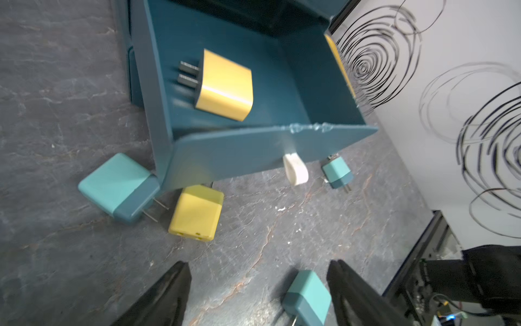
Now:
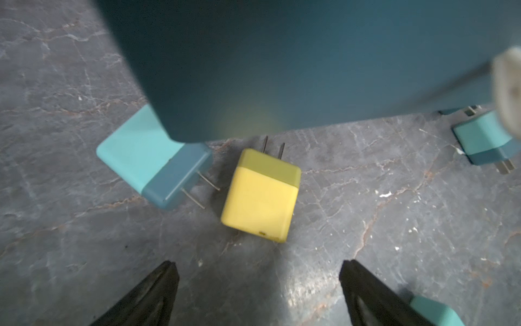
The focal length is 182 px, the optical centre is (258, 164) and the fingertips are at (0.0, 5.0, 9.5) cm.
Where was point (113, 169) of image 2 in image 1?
[91, 196]
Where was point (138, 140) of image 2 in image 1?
[113, 176]
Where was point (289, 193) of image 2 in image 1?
[216, 208]
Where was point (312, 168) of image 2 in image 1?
[234, 194]
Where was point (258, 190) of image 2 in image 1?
[195, 207]
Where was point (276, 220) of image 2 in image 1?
[207, 225]
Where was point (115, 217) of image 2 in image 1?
[82, 235]
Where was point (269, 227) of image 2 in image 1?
[202, 229]
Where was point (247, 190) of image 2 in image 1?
[188, 207]
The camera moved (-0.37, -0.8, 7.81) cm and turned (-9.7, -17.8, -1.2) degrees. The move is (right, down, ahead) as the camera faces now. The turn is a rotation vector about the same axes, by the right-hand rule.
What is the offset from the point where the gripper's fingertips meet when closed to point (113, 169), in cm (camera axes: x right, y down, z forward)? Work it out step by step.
Match in image 1: (91, 196)
Lens distortion: small
Without the rotation = (91, 196) rotated by (9.7, 17.8, 1.2) degrees = (175, 159)
Parallax in x = 175 − 113 = 62 px
Pixels from centre = 175 − 258 = -83 px
Depth = (focal length × move right − pixels from centre × move ahead) / parallax = (182 × (-0.37) − (-83) × 7.81) / 62 = (-67.34 − (-648.23)) / 62 = 580.89 / 62 = 9.4 cm
Right of the camera = (x − centre x) × depth / focal length = (113 − 258) × 9.4 / 182 = -7.5 cm
Down from the camera = (y − centre y) × depth / focal length = (169 − 164) × 9.4 / 182 = 0.3 cm
From the fingertips = (right, down, depth) − fingertips = (-7.5, 0.3, 9.4) − (0.0, 5.0, 9.5) = (-7.5, -4.7, -0.1) cm
Would closing now pinch that exact spot? no
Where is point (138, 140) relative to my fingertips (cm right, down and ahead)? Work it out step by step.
Match in image 1: (113, 176)
Lens distortion: small
Without the rotation = (113, 176) rotated by (9.7, 17.8, 1.2) degrees = (189, 143)
Parallax in x = 189 − 138 = 51 px
Pixels from centre = 189 − 258 = -69 px
Depth = (focal length × move right − pixels from centre × move ahead) / parallax = (182 × (-0.37) − (-69) × 7.81) / 51 = (-67.34 − (-538.89)) / 51 = 471.55 / 51 = 9.2 cm
Right of the camera = (x − centre x) × depth / focal length = (138 − 258) × 9.2 / 182 = -6.1 cm
Down from the camera = (y − centre y) × depth / focal length = (140 − 164) × 9.2 / 182 = -1.2 cm
From the fingertips = (right, down, depth) − fingertips = (-6.1, -1.2, 9.2) − (0.0, 5.0, 9.5) = (-6.1, -6.2, -0.3) cm
Would closing now pinch that exact spot? no
